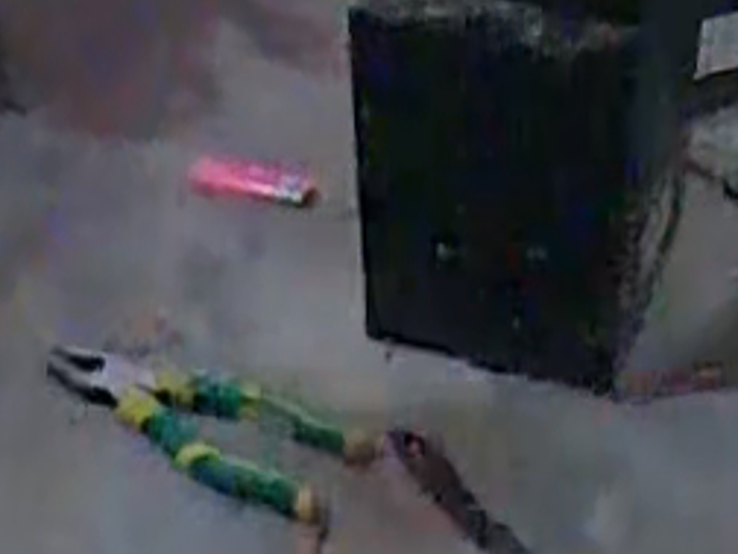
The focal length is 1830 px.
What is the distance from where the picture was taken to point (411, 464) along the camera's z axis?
103.8 cm

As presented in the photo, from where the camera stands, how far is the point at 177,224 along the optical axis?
1.210 metres

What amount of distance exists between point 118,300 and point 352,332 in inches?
6.26

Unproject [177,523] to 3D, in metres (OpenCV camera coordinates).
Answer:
(-0.104, 0.135, 1.026)

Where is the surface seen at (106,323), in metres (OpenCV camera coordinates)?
(-0.168, 0.030, 1.208)

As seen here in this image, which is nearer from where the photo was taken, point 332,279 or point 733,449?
point 733,449

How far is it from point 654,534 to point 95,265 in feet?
1.357

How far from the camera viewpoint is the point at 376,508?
3.350 ft

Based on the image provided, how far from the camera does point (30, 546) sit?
0.993m

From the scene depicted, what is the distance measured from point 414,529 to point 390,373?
26.5 cm

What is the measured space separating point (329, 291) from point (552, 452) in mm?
265

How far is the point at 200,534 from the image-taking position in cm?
102.3

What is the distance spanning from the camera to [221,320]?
1.241 metres

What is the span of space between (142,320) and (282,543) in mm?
261

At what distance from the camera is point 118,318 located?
121.2cm

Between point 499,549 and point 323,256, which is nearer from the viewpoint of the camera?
point 499,549

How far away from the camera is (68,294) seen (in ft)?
3.954

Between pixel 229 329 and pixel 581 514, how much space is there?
360 mm

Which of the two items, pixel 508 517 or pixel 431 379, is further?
pixel 431 379

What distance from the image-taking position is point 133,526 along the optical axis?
1016mm

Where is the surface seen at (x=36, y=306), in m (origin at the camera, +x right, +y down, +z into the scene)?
(-0.210, 0.018, 1.192)
